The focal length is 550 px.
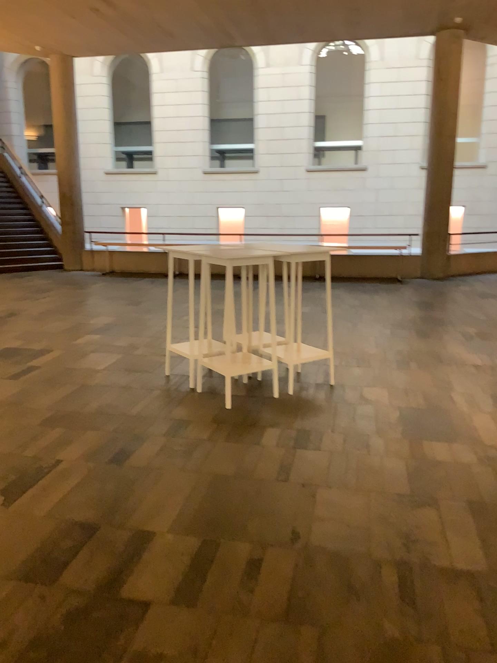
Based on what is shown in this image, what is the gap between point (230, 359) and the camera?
14.5 ft

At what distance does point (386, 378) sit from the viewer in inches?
192

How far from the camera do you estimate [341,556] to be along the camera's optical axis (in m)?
2.45

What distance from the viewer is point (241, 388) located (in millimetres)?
4707

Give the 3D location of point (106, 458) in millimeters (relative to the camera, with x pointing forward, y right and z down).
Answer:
(3367, -865, 821)

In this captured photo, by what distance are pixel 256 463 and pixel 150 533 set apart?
899mm

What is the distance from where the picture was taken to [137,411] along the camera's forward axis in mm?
4121

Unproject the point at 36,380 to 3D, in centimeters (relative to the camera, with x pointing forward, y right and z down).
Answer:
(479, -184, 49)

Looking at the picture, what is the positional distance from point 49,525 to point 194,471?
2.82ft

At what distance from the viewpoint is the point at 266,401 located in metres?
4.40

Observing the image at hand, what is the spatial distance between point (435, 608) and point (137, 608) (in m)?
1.16

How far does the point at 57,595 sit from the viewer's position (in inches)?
86.1

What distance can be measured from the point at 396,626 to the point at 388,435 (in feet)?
5.90

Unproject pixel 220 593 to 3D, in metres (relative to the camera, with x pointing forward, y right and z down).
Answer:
(2.21, -0.11, 1.08)

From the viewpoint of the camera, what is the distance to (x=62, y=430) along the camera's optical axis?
3791 millimetres

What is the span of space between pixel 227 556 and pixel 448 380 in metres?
3.08

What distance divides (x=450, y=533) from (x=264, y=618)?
3.50ft

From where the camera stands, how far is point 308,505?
9.42 ft
